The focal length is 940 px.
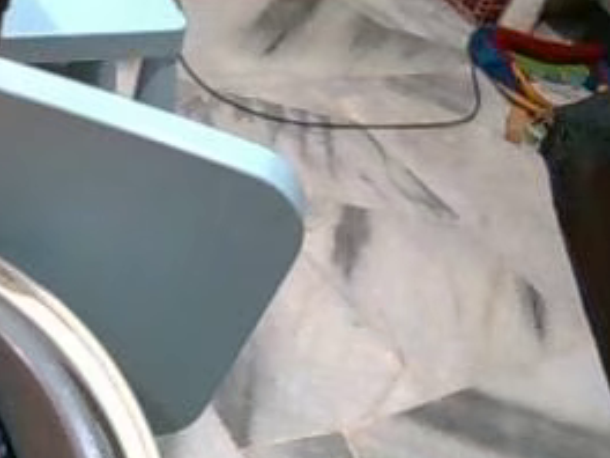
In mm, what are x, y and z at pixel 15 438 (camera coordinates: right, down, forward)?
(-129, 92, 416)

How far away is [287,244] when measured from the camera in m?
0.474

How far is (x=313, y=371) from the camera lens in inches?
48.29

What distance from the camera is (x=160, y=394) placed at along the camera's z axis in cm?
53.0

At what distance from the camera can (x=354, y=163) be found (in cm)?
155.7

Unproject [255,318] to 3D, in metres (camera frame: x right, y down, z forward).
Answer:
(-0.027, 0.045, 0.500)

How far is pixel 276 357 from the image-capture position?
4.003 ft

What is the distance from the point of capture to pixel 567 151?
0.103 m

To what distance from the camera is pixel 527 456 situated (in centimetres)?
125.2

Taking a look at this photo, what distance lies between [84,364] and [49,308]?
0.037 m

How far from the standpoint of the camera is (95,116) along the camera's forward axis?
0.437m

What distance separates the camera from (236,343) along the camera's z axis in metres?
0.509

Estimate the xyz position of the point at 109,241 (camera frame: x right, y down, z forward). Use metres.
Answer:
(-0.100, 0.006, 0.474)

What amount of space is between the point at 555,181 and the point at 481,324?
4.278 feet
